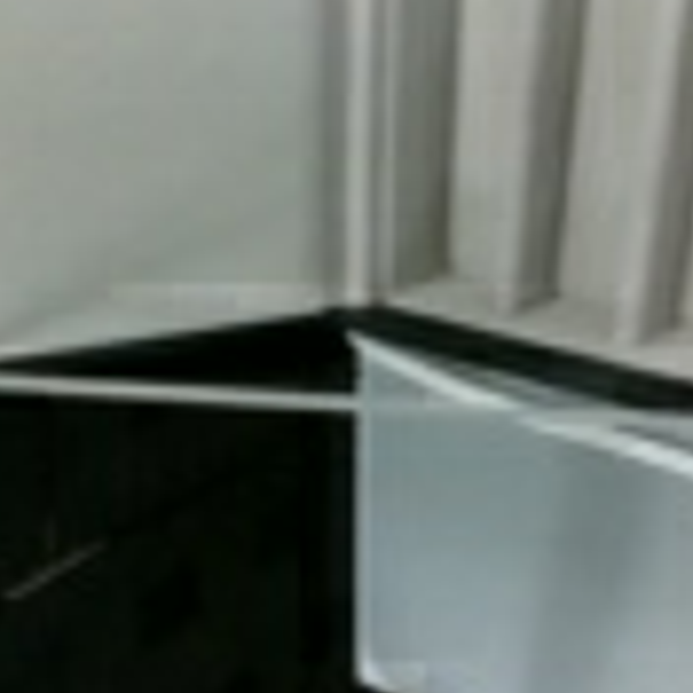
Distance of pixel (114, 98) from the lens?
23.4cm
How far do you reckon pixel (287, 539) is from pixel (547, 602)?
16.4cm
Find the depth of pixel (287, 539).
54.6cm
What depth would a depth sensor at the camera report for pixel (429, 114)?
27.5cm
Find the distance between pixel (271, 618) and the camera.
55.2cm
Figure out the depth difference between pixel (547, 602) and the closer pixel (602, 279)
14.3cm
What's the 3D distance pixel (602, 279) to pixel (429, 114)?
5.5cm
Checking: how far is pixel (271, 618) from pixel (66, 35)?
37.4cm
